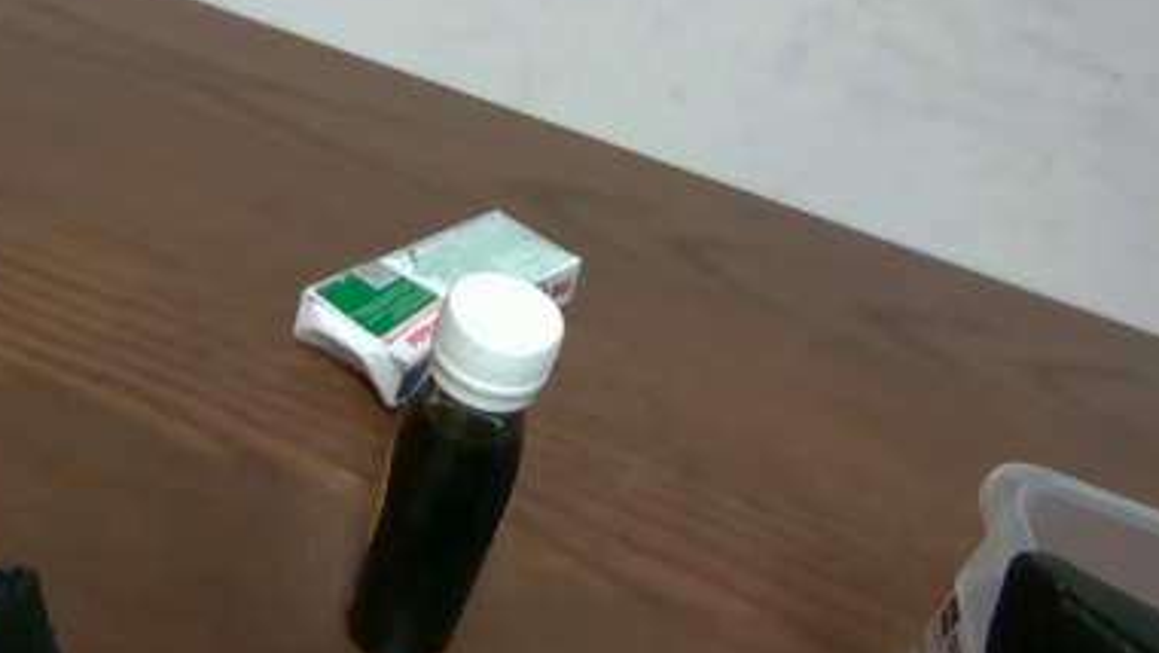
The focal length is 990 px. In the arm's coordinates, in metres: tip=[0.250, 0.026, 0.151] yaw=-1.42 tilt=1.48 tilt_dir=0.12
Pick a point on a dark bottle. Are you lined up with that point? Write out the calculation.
Dark bottle: at (501, 328)
Spot straight below the gripper: below the image
Offset right in the image ≈ 0.018 m
Offset up in the image ≈ 0.126 m
Image right, in the arm's axes = (cos(yaw), sin(yaw)) = (cos(-1.42), sin(-1.42)) = (0.150, -0.989)
Image up, in the arm's axes = (-sin(yaw), cos(yaw)) = (0.989, 0.150)
Move = offset right × image right + offset up × image up = 0.018 × (0.150, -0.989) + 0.126 × (0.989, 0.150) = (0.127, 0.001) m
Target = tip + move = (0.250, 0.026) + (0.127, 0.001) = (0.377, 0.027) m
Length of the move = √(0.127² + 0.001²) = 0.127 m
Lined up (within 0.02 m)? 0.127 ≥ 0.02, so no
